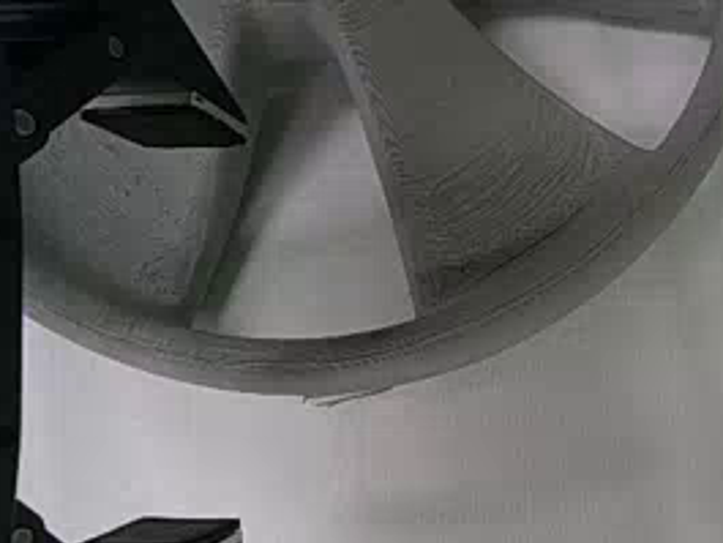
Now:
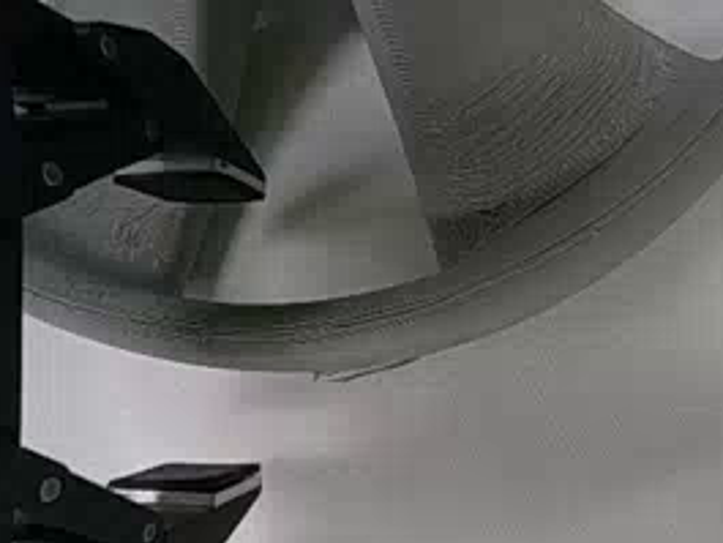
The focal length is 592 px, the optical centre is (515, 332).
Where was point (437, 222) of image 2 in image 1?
[415, 275]
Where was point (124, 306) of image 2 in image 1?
[150, 343]
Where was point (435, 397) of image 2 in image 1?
[406, 423]
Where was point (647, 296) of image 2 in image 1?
[589, 343]
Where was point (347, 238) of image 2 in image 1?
[337, 285]
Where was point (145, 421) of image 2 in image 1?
[155, 436]
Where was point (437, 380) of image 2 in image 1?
[409, 409]
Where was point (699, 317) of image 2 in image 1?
[632, 363]
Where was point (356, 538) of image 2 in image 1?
out of view
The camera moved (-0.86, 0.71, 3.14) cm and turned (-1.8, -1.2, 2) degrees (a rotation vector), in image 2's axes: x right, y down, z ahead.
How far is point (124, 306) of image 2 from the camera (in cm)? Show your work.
Match in image 1: (150, 343)
Lens distortion: small
Corrected for the turn = (150, 343) rotated by (1.8, 1.2, -2) degrees = (167, 337)
Shift in x = 167 - 124 = 43 px
Pixels from centre = 167 - 515 = -348 px
Depth = (focal length × move right - pixels from centre × move ahead) / shift = (592 × (-0.86) - (-348) × 3.14) / 43 = (-509.12 - (-1092.72)) / 43 = 583.6 / 43 = 13.6 cm
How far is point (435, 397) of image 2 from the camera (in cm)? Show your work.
Match in image 1: (406, 423)
Lens distortion: small
Corrected for the turn = (406, 423) rotated by (1.8, 1.2, -2) degrees = (422, 407)
Shift in x = 422 - 435 = -13 px
Pixels from centre = 422 - 515 = -93 px
Depth = (focal length × move right - pixels from centre × move ahead) / shift = (592 × (-0.86) - (-93) × 3.14) / (-13) = (-509.12 - (-292.02)) / (-13) = -217.1 / (-13) = 16.7 cm
